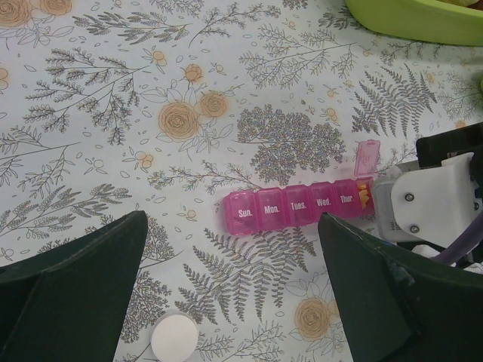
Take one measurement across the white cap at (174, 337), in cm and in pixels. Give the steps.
Physical size ≈ 3.8 cm
Opposite edges: (152, 337), (198, 337)
Size in the image = 198 − 152 = 46 px
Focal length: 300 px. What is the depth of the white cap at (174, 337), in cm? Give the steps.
Distance = focal length × physical size / size in the image = 300 × 3.8 / 46 = 24.8 cm
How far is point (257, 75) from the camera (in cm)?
32.8
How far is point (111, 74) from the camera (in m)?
0.28
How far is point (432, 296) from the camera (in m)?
0.06
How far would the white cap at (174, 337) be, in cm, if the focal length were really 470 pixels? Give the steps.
Distance = focal length × physical size / size in the image = 470 × 3.8 / 46 = 38.8 cm
